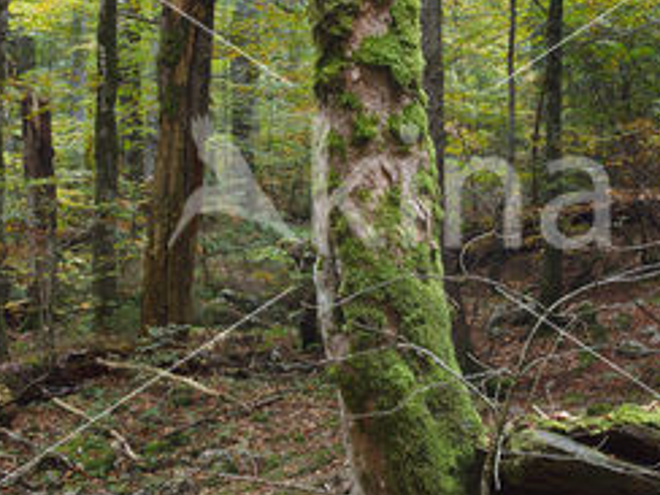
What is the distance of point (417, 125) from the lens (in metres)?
3.49

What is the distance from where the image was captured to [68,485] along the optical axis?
665cm

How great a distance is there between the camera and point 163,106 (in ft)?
30.4

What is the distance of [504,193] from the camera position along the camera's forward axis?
13.1m

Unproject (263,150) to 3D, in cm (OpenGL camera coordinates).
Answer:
(-114, 174, -1693)

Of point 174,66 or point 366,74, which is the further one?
point 174,66

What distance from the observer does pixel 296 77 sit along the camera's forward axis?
42.5 feet

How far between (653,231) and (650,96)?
6.58ft

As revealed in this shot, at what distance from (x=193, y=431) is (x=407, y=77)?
188 inches

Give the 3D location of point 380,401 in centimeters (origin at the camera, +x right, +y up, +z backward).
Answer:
(18, -53, -338)

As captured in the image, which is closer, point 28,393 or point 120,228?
point 28,393

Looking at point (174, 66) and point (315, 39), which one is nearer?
point (315, 39)

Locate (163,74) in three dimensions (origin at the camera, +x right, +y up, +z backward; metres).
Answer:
(-1.58, 1.68, -9.24)

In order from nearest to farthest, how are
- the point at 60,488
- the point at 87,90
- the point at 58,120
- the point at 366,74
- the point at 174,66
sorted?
1. the point at 366,74
2. the point at 60,488
3. the point at 174,66
4. the point at 87,90
5. the point at 58,120

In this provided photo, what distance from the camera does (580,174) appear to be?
11.5 metres

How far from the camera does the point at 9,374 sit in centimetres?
779

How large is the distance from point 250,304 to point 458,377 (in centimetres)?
987

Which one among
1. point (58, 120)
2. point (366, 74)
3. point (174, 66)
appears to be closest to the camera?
point (366, 74)

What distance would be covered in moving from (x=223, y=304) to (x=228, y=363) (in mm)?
2790

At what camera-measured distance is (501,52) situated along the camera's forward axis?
49.4ft

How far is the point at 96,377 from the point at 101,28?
4807mm

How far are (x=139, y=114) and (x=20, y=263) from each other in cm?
312

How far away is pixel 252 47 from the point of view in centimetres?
1261
